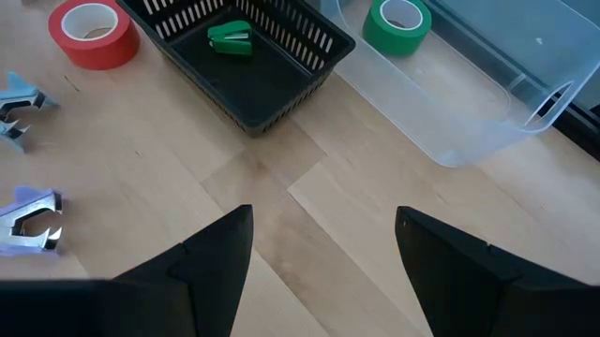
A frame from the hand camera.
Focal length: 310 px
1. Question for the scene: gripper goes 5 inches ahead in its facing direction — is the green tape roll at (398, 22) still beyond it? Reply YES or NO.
YES.
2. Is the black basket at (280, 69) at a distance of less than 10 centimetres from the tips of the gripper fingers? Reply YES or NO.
NO.
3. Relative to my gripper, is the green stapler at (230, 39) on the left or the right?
left
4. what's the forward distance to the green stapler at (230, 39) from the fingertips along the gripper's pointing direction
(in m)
0.201
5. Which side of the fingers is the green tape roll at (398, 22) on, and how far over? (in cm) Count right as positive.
8.9
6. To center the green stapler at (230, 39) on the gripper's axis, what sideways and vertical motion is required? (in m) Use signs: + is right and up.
(-0.073, 0.067)
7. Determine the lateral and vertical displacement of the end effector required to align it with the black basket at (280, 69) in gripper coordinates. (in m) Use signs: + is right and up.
(-0.028, 0.041)
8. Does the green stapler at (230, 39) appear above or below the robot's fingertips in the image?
Above.
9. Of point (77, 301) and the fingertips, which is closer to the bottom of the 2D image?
Point (77, 301).
